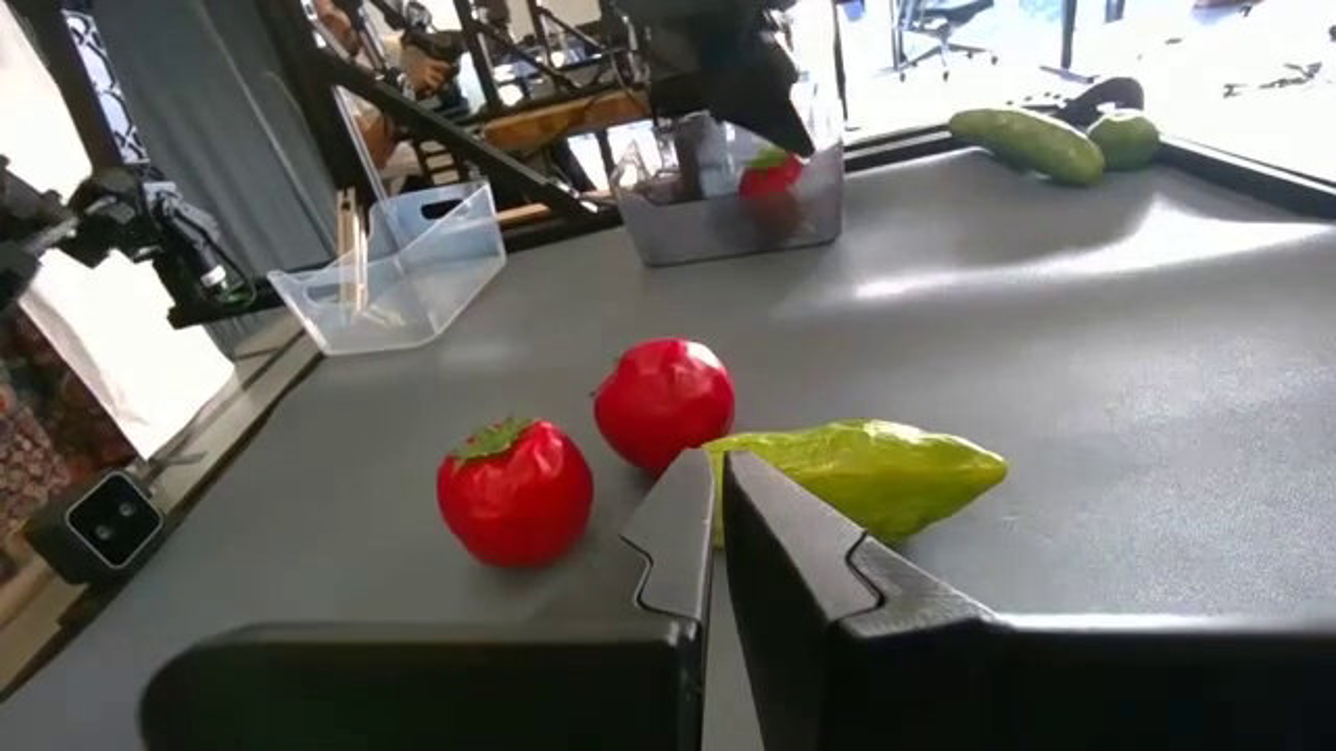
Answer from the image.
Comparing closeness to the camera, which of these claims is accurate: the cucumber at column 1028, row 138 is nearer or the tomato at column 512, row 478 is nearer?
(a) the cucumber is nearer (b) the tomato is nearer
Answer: (b) the tomato is nearer
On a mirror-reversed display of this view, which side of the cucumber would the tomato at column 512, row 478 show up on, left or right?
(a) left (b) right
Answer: (b) right
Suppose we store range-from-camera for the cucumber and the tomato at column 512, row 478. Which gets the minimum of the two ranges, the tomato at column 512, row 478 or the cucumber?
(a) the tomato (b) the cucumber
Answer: (a) the tomato
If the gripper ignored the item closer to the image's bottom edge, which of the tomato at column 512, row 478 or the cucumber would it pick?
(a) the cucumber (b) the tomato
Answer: (a) the cucumber
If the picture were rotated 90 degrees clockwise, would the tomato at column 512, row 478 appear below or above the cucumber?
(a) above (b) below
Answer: (a) above
